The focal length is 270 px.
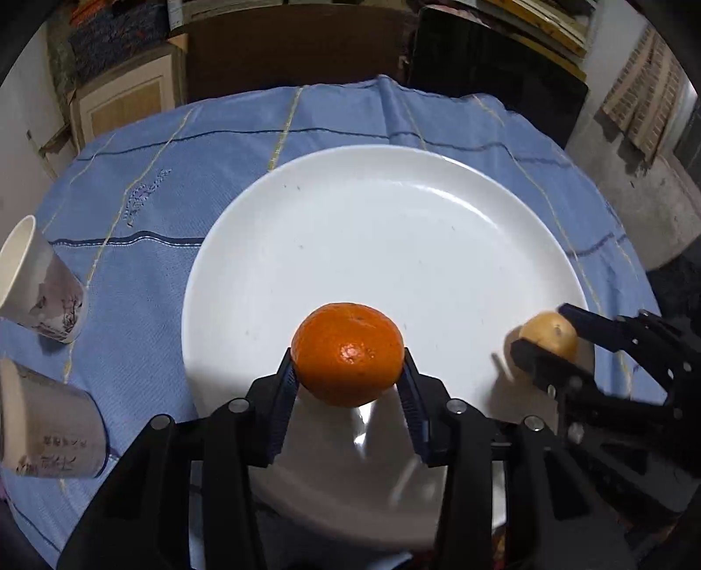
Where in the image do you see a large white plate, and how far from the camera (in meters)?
(394,228), 0.187 meters

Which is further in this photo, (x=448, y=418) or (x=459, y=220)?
(x=459, y=220)

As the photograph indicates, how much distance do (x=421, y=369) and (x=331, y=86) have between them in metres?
0.40

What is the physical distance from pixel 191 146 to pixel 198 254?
0.20 metres

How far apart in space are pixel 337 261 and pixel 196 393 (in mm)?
112

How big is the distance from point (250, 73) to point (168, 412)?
1115 millimetres

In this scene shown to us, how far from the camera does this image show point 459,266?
6.96 inches

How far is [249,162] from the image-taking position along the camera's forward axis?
224mm

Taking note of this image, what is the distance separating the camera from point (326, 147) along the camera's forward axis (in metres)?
0.24

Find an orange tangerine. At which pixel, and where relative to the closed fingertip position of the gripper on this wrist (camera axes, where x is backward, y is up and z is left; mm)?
(348, 353), offset (42, 13, -1)

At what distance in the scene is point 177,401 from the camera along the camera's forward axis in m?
0.12

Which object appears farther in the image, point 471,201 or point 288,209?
point 471,201

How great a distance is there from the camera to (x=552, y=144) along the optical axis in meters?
0.33

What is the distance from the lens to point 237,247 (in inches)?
5.76

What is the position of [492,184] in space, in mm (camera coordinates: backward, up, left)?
(-186, 86, -120)

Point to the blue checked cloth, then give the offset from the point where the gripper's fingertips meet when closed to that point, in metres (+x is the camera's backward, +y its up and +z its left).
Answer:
[145,211], offset (-0.054, 0.104, 0.180)

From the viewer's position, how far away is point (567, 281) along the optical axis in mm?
154

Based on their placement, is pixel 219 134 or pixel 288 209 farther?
pixel 219 134

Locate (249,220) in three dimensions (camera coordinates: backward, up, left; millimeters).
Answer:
(-154, 42, 59)

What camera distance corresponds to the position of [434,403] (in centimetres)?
7.6
